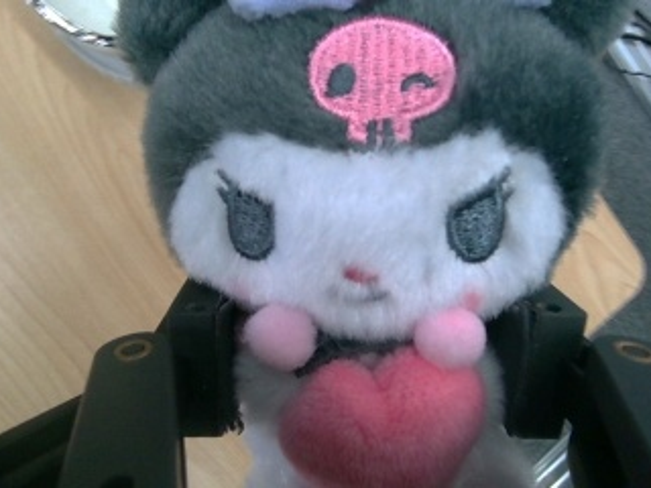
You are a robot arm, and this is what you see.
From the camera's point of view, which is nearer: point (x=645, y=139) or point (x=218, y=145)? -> point (x=218, y=145)
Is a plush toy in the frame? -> yes
